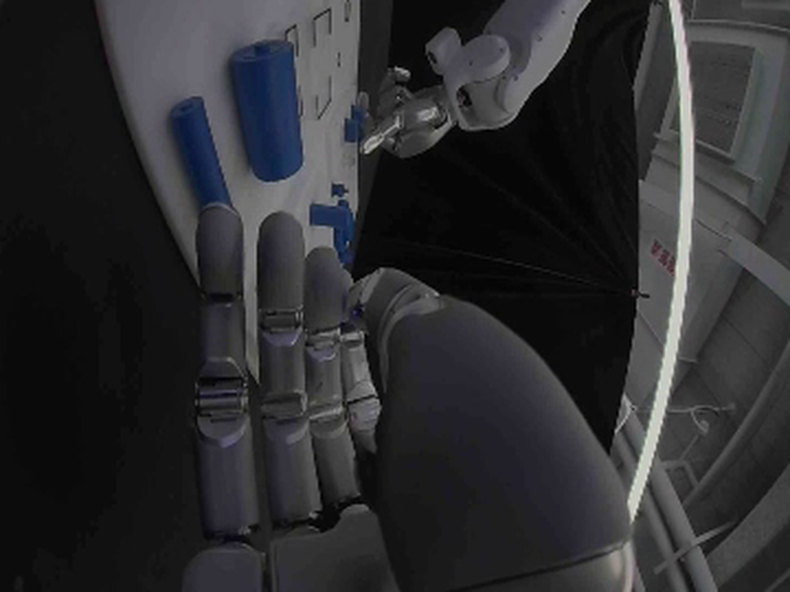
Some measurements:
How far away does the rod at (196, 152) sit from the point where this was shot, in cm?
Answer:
8.6
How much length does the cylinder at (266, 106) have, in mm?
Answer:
62
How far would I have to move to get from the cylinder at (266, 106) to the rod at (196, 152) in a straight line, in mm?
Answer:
54
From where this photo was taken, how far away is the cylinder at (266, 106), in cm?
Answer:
12.4
